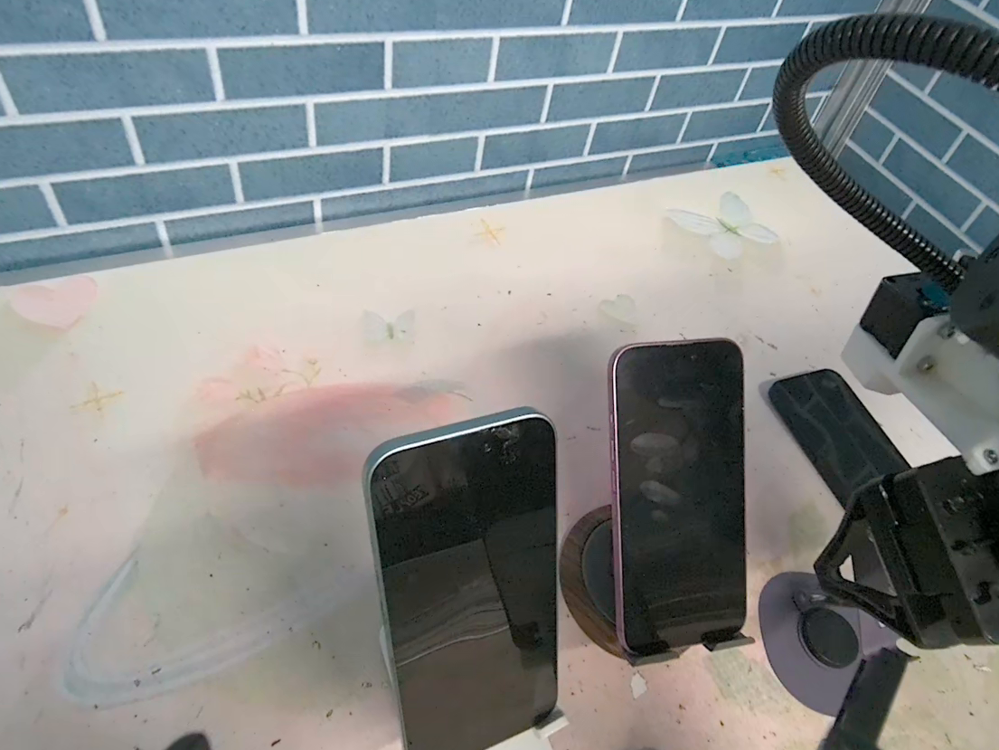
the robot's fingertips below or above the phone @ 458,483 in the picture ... below
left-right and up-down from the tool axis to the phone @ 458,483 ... 2 cm to the left; 3 cm down
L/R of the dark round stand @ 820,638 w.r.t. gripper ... right
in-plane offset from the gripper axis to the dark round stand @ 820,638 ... 18 cm to the right; 20 cm down
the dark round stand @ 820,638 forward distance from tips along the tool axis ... 20 cm
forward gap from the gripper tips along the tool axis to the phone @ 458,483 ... 11 cm
